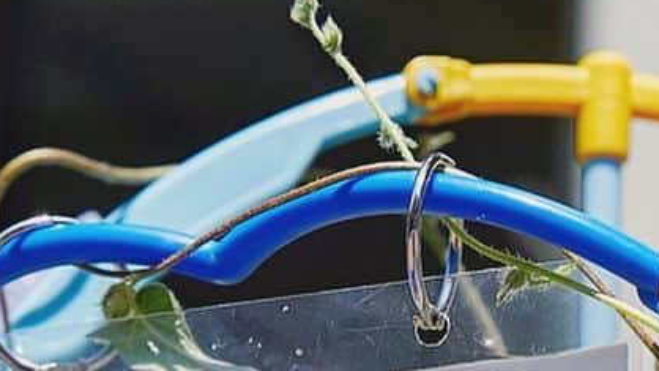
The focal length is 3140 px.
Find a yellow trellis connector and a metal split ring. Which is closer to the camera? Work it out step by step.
Yellow trellis connector: at (607, 103), depth ~ 74.0 cm
Metal split ring: at (412, 251), depth ~ 57.5 cm
Depths: 57.5 < 74.0
Closer: metal split ring
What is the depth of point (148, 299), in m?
0.617
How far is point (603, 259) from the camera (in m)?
0.587
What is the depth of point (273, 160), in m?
0.727
